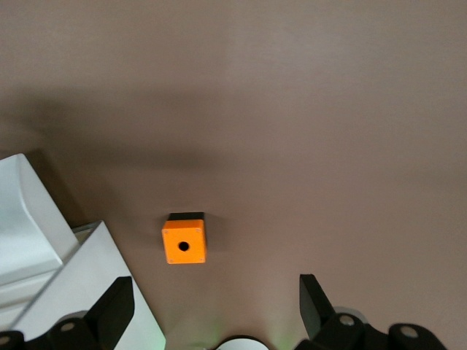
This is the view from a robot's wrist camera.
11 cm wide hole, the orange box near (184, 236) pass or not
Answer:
yep
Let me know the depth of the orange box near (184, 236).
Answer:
52.1 cm
